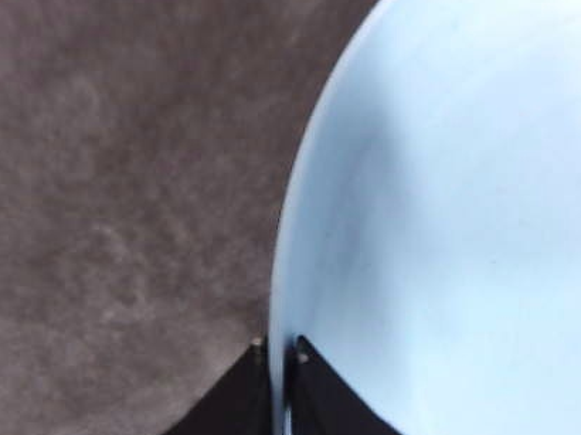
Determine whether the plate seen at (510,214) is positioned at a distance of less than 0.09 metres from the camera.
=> No
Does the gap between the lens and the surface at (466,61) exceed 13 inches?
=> No
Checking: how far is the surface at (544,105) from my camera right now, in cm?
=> 15.0 centimetres or so.
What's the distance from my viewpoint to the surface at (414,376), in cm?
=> 15.0 centimetres, roughly.
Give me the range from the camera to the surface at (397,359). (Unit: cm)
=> Roughly 14.9 centimetres.
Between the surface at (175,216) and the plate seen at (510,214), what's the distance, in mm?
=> The distance is about 78 millimetres.
